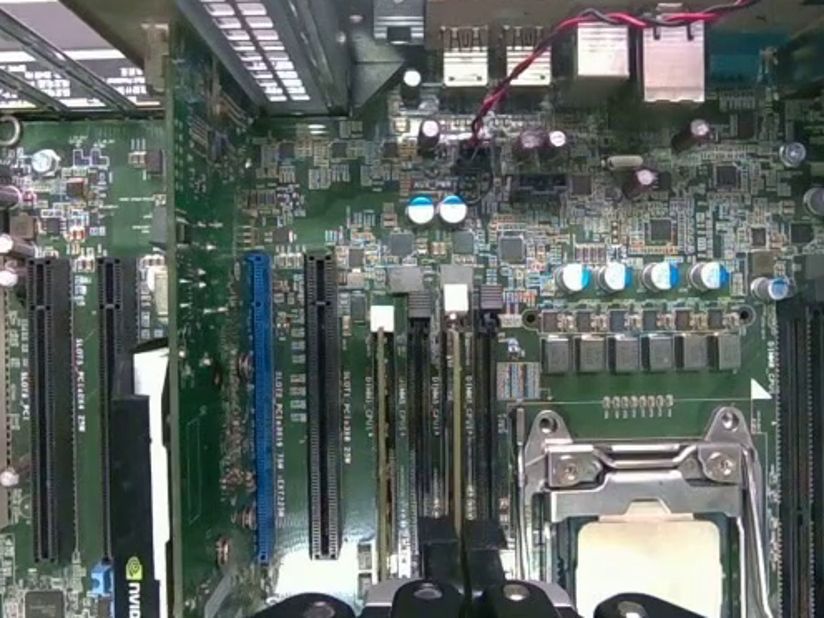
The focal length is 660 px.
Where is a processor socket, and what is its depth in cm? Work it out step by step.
Position in the image: (642, 544)
Endpoints: (579, 557), (722, 562)
Span in the image = sqrt((722 - 579)^2 + (562 - 557)^2) = 143 px
True span: about 4.3 cm
Distance from the camera = focal length * true span / span in the image = 660 * 4.3 / 143 = 19.8 cm
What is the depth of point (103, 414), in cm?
19.3
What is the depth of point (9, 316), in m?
0.20
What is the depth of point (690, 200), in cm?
20.2
